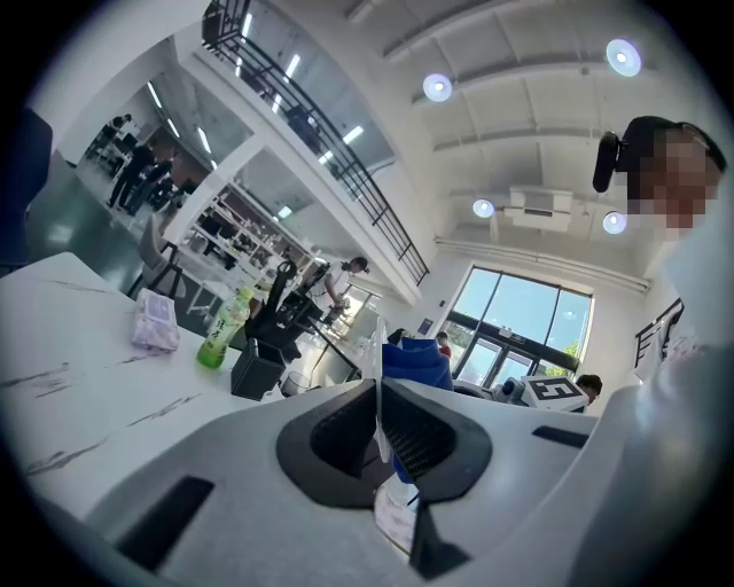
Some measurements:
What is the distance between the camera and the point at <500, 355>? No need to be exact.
344 cm

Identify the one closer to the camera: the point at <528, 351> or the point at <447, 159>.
The point at <528, 351>

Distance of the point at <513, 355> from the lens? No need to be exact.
327 cm

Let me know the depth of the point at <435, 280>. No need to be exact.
535 cm

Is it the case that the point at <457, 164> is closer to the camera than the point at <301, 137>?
No

